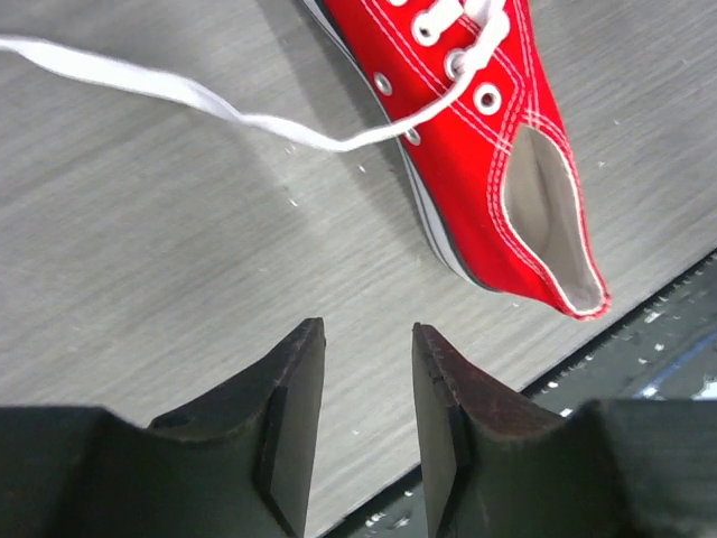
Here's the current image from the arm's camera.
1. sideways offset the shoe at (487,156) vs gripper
0.043 m right
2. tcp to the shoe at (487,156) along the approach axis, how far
approx. 0.058 m
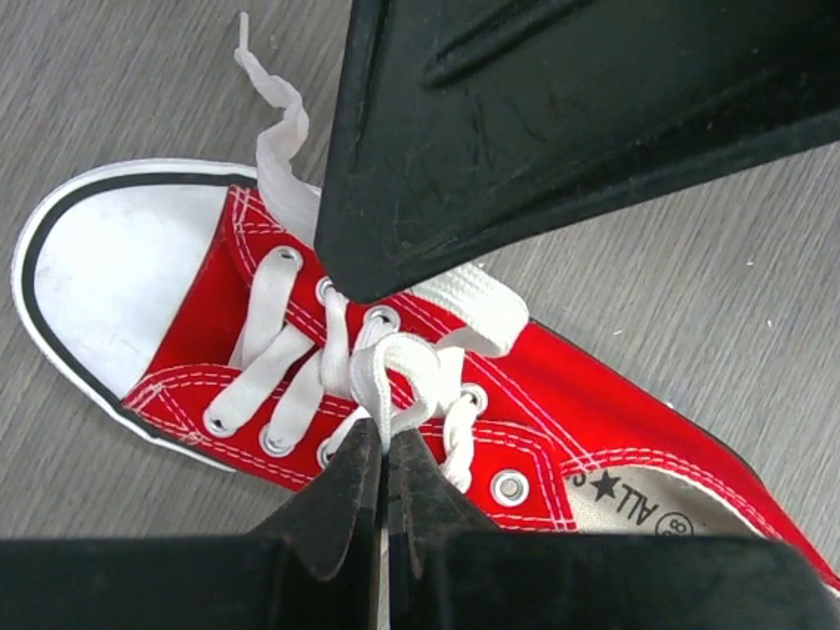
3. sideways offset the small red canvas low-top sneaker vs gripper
0.053 m left
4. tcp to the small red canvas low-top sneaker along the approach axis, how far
approx. 0.039 m
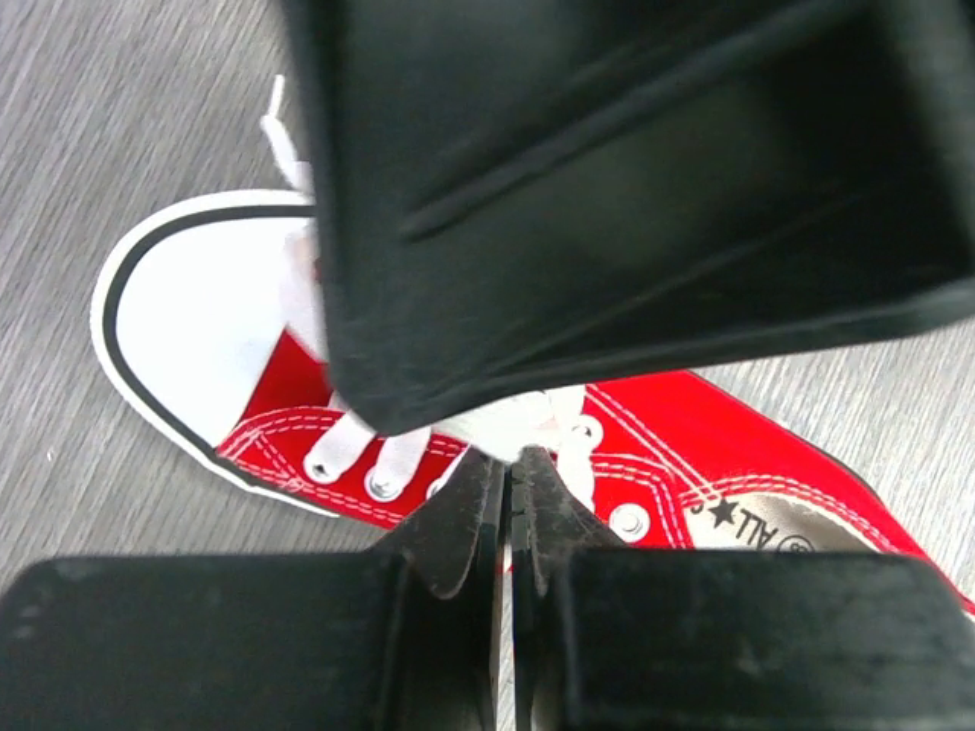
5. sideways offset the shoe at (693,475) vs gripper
0.048 m right
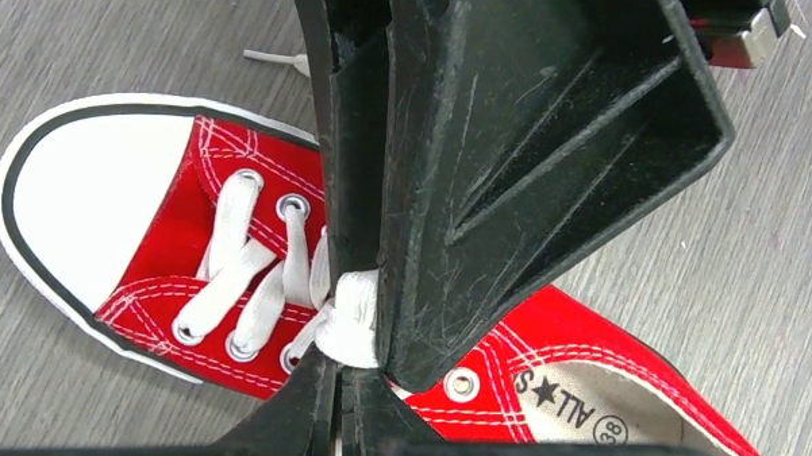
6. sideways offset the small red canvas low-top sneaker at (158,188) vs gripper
0.052 m left
